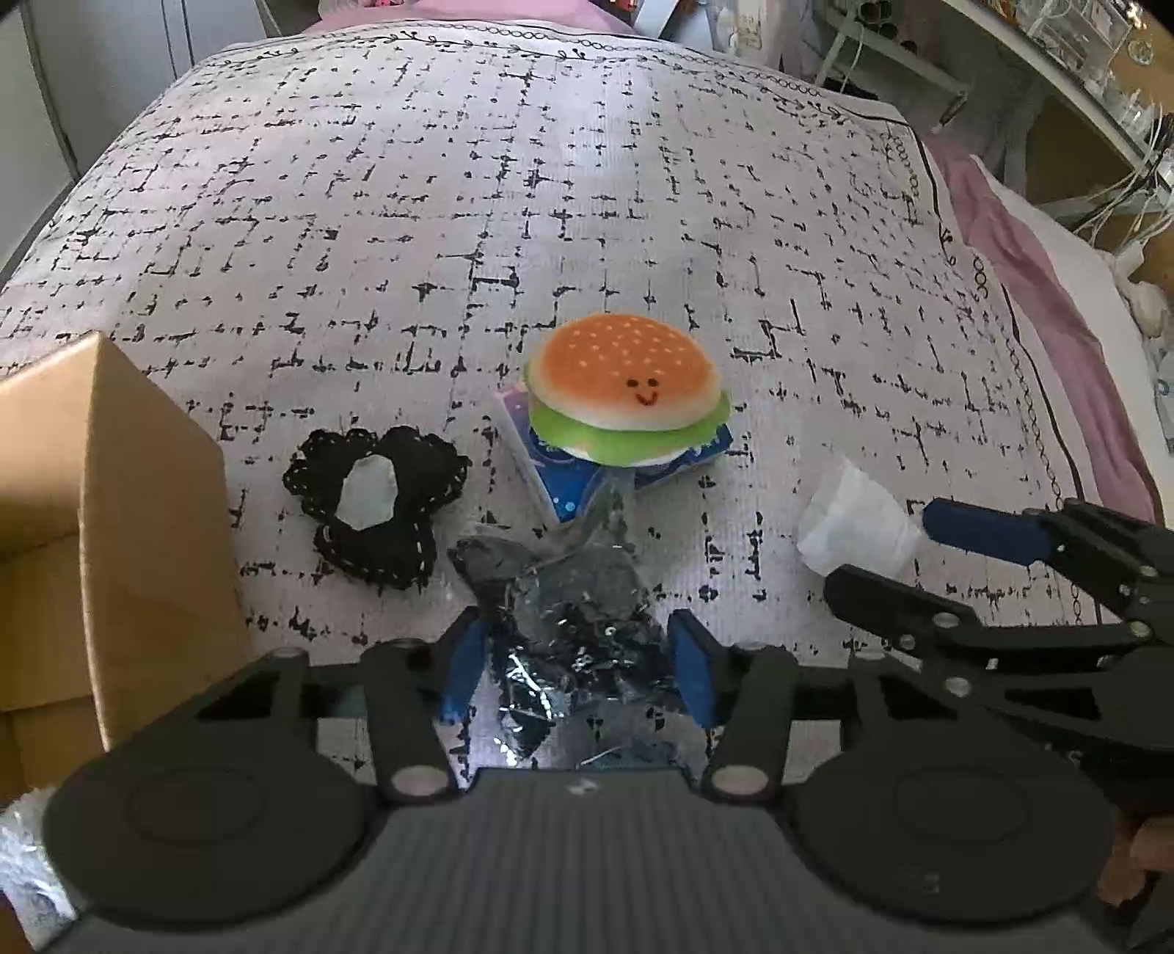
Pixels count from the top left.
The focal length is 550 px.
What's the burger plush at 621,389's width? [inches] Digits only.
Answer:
2.3
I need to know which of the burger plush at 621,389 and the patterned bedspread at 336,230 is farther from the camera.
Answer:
patterned bedspread
